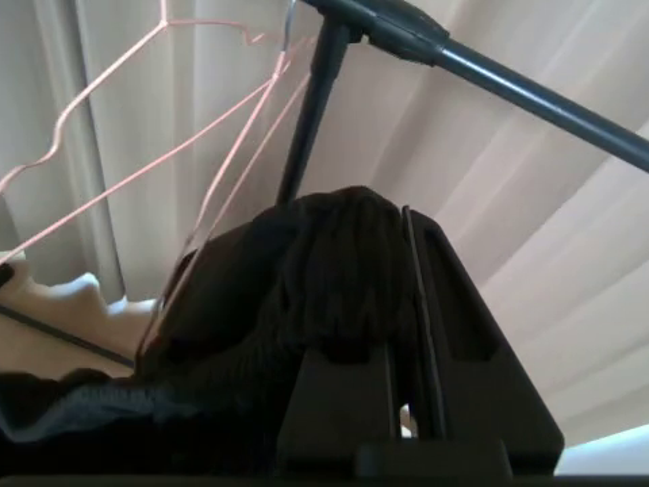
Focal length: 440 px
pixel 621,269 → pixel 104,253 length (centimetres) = 116
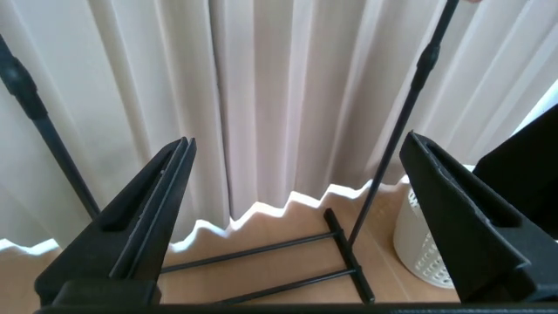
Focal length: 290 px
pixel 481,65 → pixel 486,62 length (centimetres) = 2
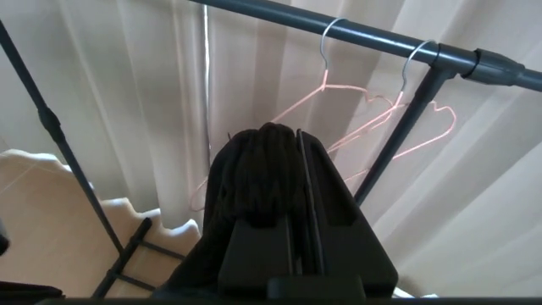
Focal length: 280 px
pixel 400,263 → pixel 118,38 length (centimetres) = 132
